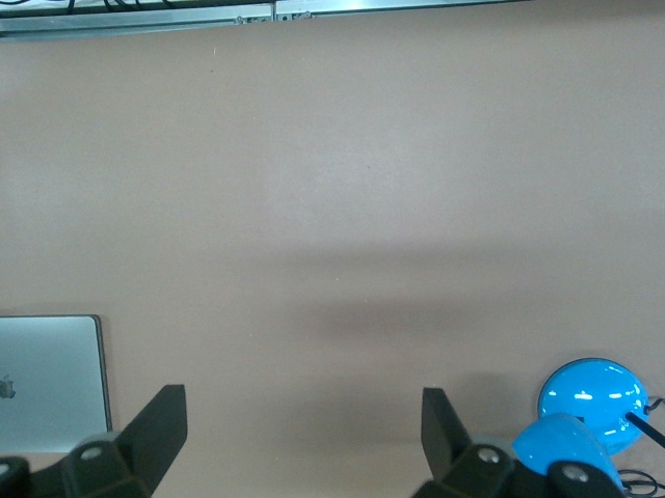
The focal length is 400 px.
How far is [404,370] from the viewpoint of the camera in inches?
22.27

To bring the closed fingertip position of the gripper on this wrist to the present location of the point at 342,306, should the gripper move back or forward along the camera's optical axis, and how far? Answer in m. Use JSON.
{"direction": "forward", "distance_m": 0.398}

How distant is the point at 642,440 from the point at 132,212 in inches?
30.84

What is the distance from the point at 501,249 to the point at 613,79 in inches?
9.97

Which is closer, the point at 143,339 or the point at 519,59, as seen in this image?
the point at 519,59

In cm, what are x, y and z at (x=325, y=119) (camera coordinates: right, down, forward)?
(-1.3, -17.4, 53.4)

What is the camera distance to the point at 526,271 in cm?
53.8

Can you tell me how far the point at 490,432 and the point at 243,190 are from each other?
487 mm

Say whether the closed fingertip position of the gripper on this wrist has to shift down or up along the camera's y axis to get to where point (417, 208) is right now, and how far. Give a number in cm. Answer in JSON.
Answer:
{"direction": "up", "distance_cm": 11.7}

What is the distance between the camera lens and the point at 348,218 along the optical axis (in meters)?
0.547

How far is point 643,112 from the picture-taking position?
505mm

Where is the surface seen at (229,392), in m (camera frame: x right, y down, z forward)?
(-0.156, 0.209, 0.588)

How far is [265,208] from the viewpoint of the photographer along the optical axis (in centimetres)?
55.4

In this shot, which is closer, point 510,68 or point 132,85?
point 510,68

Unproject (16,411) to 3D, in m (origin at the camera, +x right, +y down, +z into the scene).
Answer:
(-0.487, 0.246, 0.608)

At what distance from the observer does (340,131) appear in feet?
1.754

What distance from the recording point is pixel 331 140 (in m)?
0.537

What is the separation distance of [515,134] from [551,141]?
0.046 metres

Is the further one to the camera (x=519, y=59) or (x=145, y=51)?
(x=145, y=51)

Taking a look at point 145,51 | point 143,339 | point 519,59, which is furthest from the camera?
point 143,339

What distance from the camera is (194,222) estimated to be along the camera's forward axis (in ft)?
1.848

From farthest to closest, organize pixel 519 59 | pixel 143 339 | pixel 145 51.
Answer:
pixel 143 339 → pixel 145 51 → pixel 519 59

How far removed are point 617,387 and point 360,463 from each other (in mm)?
369

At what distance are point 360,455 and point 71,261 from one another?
509 mm

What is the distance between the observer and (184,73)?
0.541 metres

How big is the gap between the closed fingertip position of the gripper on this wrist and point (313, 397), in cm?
44.4

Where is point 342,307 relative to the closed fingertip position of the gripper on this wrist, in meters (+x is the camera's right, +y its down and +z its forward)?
(0.021, 0.020, 0.398)
